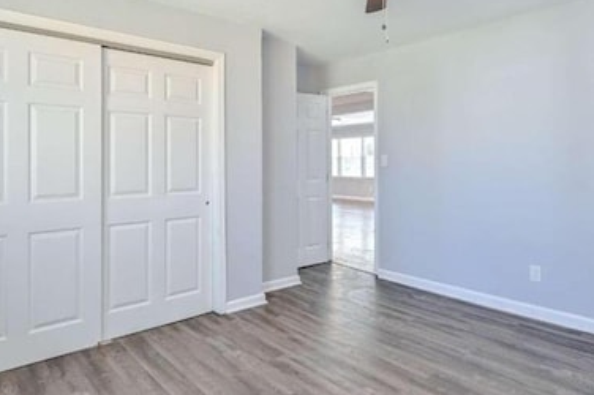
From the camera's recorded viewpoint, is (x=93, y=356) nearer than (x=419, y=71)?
Yes

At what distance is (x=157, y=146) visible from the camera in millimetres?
3309

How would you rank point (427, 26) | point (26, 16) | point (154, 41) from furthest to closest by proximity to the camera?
point (427, 26) → point (154, 41) → point (26, 16)

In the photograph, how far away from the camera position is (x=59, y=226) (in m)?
2.88

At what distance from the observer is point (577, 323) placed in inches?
132

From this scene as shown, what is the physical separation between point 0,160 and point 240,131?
1726mm

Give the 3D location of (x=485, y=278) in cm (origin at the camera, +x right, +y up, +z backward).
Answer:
(165, -69, -389)

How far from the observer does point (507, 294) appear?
12.3ft

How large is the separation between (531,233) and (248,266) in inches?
93.1

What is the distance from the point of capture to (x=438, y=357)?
2.91 m

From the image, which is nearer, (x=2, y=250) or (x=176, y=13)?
(x=2, y=250)

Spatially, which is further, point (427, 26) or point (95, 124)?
point (427, 26)

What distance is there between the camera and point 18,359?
279 centimetres

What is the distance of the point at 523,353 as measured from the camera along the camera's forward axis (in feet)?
9.74

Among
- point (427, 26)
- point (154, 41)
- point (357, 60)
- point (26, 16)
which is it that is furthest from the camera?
point (357, 60)

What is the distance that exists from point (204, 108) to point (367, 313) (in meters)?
2.18

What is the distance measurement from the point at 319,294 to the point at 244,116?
5.99 ft

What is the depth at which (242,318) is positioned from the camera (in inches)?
142

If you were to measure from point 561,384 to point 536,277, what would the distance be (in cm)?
117

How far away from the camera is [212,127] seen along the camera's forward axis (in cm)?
359

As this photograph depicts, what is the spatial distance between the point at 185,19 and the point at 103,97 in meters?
0.88

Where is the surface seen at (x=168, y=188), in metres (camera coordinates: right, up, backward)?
(-1.01, 0.09, -3.42)

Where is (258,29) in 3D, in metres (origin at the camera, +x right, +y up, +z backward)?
(-0.34, 1.50, -3.70)
